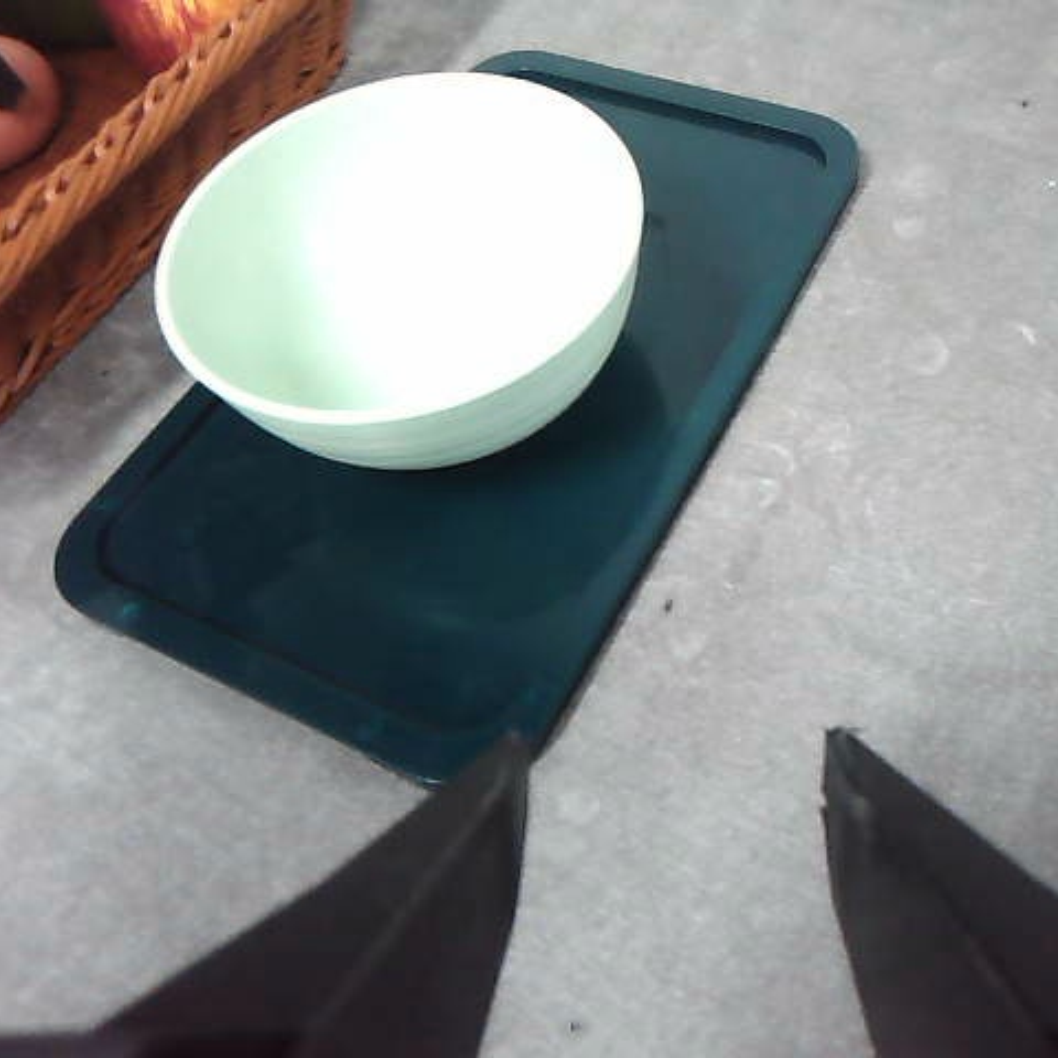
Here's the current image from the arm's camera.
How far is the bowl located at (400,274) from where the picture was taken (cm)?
32.1 centimeters
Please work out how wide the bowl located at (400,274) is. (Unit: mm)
128 millimeters
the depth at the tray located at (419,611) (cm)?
27.8 centimeters
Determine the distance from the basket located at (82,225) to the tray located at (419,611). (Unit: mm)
165 millimeters
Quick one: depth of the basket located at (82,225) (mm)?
309 millimeters
